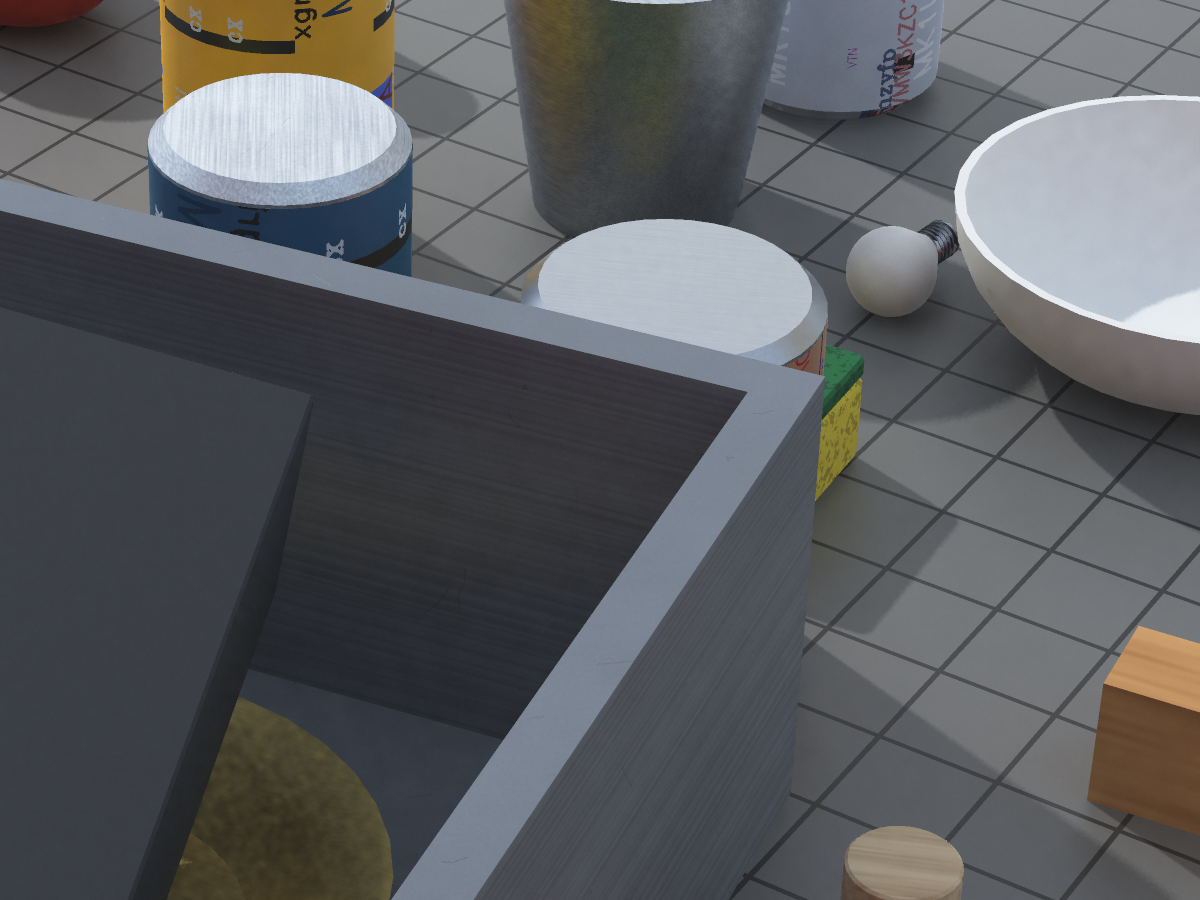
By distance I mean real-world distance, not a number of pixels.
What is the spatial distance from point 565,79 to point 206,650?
0.36m

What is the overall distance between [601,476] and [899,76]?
36.6 centimetres

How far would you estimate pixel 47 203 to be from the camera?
865 mm

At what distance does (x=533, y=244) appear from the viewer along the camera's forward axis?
1.10 m

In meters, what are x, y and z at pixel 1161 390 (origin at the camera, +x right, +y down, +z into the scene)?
(0.155, -0.016, 0.991)

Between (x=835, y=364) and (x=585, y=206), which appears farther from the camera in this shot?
(x=585, y=206)

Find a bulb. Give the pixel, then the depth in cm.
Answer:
(898, 266), 105.1 cm

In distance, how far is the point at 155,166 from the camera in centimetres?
88.8

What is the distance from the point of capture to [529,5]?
105.6 cm

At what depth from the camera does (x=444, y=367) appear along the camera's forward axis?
0.83 m

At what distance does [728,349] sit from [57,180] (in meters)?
0.35

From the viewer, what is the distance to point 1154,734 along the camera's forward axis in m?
0.86

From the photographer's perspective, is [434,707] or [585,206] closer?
[434,707]

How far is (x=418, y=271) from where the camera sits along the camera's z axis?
108.1 cm

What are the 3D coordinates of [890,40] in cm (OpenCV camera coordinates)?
(9.3, -13.1, 115.4)

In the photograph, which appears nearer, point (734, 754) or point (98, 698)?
point (98, 698)

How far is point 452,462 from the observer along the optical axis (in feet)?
2.78

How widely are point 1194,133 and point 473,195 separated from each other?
22.3 centimetres
